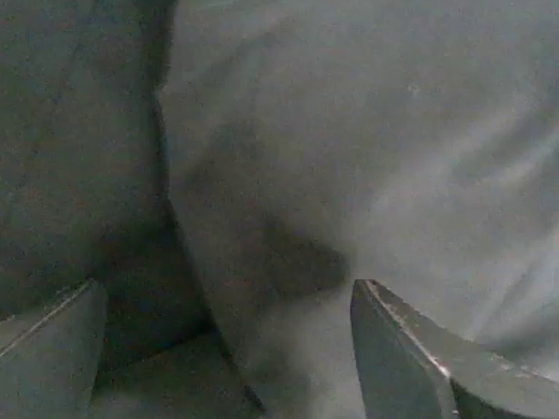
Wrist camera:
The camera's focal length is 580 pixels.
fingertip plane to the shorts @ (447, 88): 41 millimeters
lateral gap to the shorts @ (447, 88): right: 58 millimeters
